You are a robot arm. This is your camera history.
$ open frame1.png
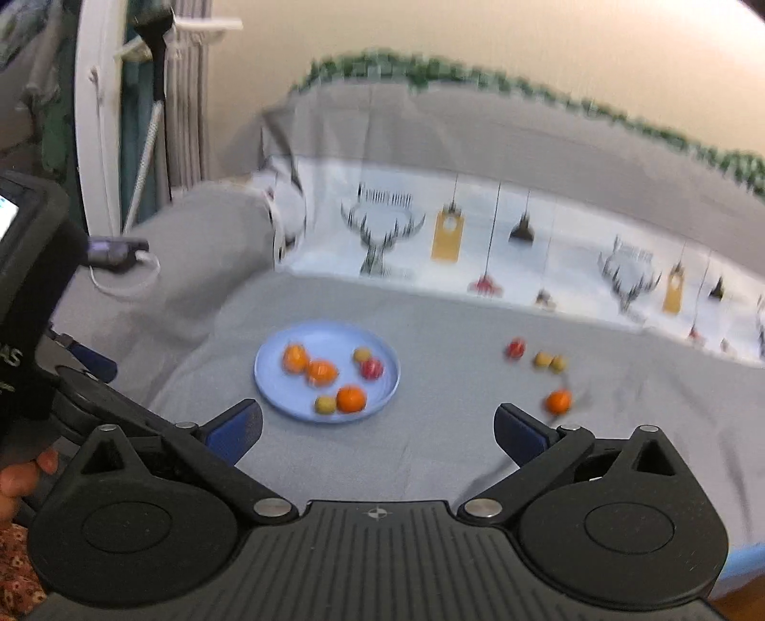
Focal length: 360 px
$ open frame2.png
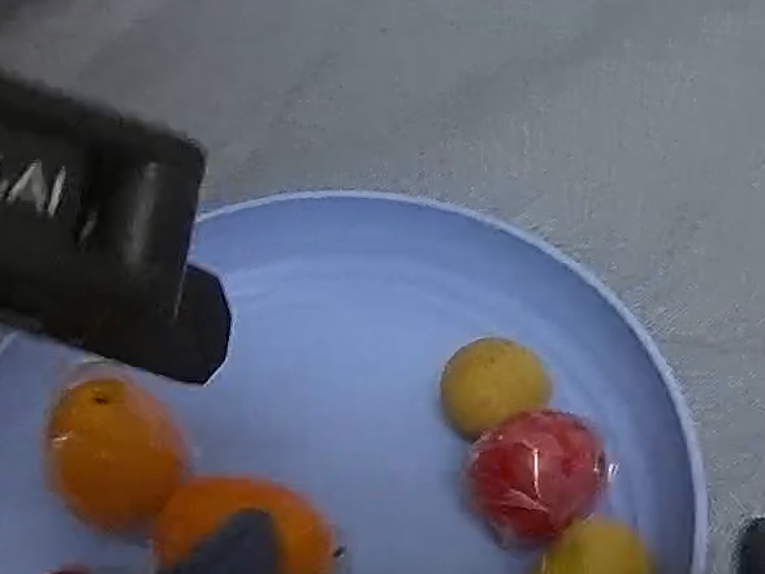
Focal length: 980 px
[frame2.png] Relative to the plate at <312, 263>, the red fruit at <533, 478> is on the right in the image.
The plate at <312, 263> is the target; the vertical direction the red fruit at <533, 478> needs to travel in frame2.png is up.
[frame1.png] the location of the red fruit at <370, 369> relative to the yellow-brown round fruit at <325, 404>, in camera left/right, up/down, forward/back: 53 millimetres to the right, 34 millimetres up and 64 millimetres forward
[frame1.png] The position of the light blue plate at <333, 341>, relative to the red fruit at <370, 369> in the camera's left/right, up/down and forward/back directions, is 58 millimetres to the left, 34 millimetres up and 63 millimetres forward.
